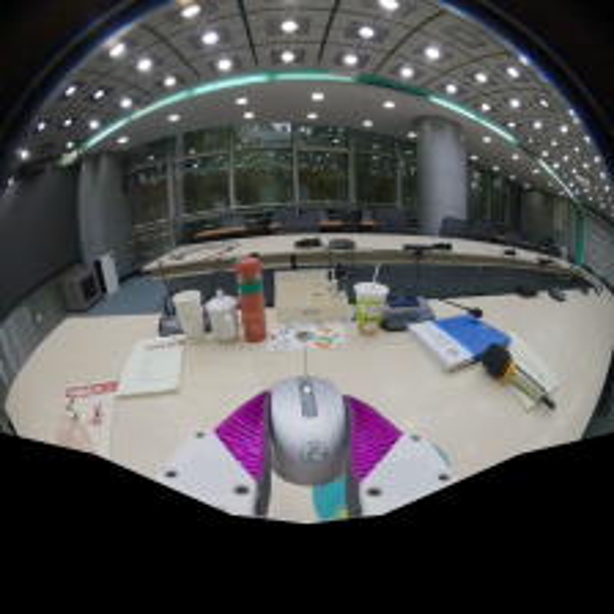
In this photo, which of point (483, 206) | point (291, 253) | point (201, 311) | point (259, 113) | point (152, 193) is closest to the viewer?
point (201, 311)

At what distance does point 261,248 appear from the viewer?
1.87 m

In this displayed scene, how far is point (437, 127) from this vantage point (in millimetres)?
2787

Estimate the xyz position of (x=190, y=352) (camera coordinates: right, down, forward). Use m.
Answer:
(-0.320, 0.126, 0.595)

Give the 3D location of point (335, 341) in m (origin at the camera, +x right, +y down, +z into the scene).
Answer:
(0.076, 0.094, 0.639)

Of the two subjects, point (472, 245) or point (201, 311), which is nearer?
point (201, 311)

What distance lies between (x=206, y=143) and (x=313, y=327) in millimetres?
5121

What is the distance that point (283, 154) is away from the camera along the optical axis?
4.38 m

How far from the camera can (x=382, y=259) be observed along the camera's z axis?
1773mm

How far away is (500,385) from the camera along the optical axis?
1.337 feet

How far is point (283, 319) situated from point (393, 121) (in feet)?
16.57

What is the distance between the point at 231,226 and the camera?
405.6cm

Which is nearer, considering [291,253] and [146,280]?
[291,253]

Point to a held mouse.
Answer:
[308,426]

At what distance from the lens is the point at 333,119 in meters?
3.76

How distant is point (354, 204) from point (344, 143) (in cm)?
148.8

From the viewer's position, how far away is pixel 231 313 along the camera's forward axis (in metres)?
0.60

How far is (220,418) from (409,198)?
6289mm
